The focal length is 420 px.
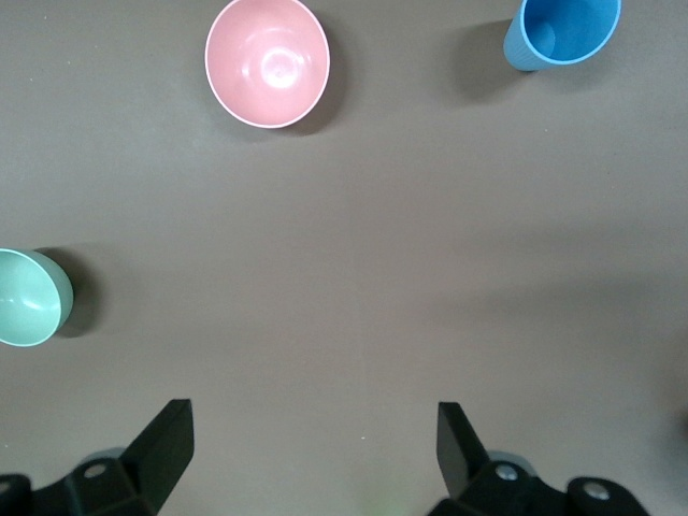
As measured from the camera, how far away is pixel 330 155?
50.7 centimetres

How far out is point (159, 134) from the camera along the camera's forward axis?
521 millimetres

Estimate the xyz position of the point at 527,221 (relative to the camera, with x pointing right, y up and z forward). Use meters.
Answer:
(0.219, 0.046, 0.503)

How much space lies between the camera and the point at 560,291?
519 mm

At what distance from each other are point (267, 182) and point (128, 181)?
186mm

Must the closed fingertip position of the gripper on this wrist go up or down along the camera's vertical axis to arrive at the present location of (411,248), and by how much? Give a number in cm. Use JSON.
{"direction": "up", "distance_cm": 7.3}

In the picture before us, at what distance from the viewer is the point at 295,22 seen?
0.448 meters

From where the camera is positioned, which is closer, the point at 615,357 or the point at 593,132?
the point at 593,132

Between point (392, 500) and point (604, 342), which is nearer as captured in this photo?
point (604, 342)

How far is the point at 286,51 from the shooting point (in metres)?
0.473

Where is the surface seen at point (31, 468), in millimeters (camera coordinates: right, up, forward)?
(-511, -338, 669)

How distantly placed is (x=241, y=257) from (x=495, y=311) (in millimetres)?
337

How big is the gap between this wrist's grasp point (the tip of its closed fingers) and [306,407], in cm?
45.8

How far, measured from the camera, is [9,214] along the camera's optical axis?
1.860 ft

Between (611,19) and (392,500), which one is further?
(392,500)

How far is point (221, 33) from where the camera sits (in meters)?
0.444

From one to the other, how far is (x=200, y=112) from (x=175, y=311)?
0.268 metres

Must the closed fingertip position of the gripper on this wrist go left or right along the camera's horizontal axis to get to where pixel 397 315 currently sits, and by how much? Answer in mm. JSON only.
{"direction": "right", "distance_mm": 77}

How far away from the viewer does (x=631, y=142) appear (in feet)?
1.546

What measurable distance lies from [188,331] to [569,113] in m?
0.557

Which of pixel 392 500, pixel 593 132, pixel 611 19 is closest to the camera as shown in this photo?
pixel 611 19

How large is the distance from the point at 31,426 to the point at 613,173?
2.954 ft

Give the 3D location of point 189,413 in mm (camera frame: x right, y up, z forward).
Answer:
(-56, -55, 147)

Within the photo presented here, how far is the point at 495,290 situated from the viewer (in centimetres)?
52.7

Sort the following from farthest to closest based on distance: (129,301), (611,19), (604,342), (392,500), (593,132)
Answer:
(392,500), (129,301), (604,342), (593,132), (611,19)

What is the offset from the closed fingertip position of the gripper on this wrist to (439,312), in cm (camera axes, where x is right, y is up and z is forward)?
(13.1, -0.9, 37.7)

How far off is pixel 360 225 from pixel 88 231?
0.371 metres
